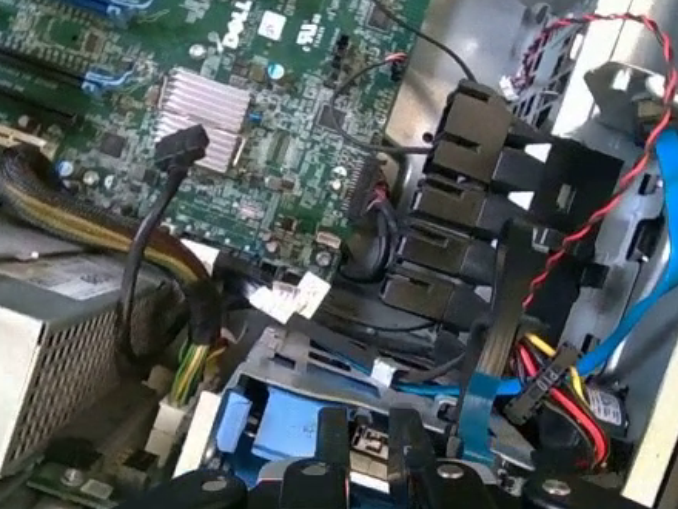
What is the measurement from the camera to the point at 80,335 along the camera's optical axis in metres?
0.215

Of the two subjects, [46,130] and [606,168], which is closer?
[606,168]

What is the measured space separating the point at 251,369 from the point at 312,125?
0.168 meters

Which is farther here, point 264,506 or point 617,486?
point 617,486

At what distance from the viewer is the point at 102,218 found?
24.9 centimetres

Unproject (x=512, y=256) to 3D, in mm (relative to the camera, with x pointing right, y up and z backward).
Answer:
(51, -1, -180)

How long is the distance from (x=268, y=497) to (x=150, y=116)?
10.42 inches

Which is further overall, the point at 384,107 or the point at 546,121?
the point at 384,107

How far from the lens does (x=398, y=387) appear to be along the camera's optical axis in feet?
0.810

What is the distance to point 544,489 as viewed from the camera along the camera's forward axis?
4.09 inches

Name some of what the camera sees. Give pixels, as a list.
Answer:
- disk (379, 440)

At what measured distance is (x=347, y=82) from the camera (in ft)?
1.041

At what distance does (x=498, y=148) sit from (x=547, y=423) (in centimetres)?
11.1

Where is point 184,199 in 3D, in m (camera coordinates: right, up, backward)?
(-0.085, 0.030, -0.329)

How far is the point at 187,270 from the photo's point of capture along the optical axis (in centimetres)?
25.7

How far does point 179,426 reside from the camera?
0.820ft

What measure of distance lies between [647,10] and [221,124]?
0.203 meters

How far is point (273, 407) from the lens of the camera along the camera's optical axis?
0.637 feet
